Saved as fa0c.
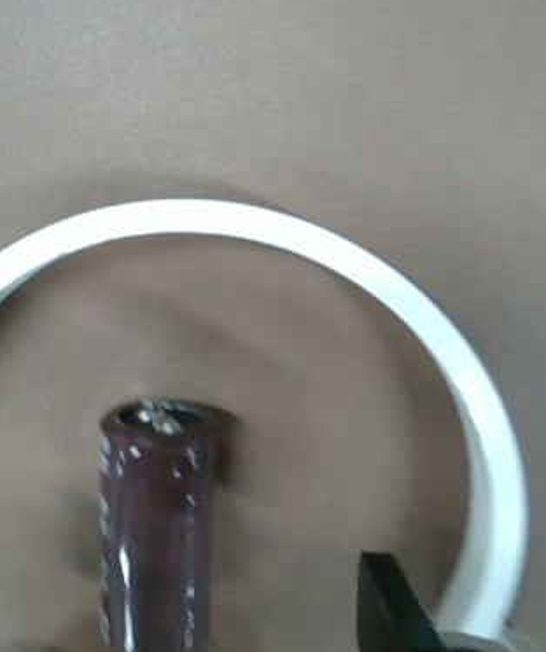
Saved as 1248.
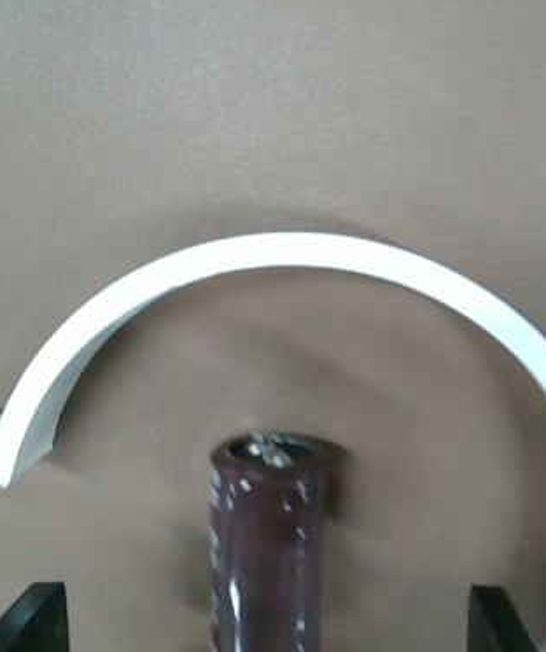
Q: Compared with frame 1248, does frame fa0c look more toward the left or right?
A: right
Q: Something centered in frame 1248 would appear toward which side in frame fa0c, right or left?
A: left
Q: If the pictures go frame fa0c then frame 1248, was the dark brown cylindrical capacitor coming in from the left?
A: yes
